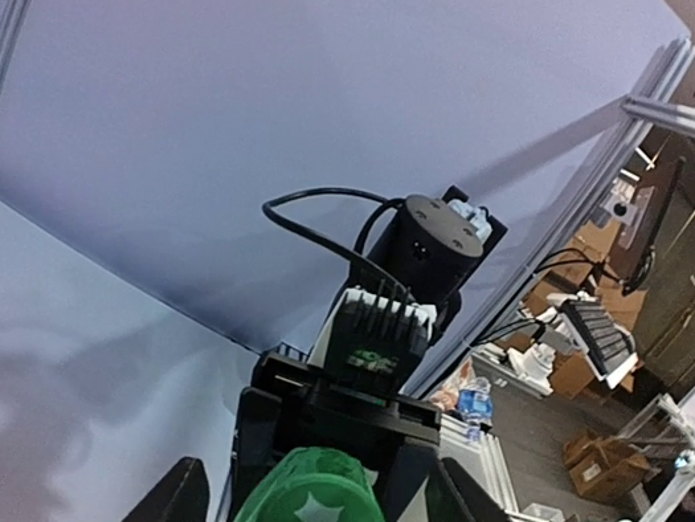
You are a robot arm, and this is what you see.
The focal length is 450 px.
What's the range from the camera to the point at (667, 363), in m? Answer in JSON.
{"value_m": 4.109}
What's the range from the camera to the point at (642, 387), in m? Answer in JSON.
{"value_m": 4.227}
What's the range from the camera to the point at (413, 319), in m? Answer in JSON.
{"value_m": 0.163}
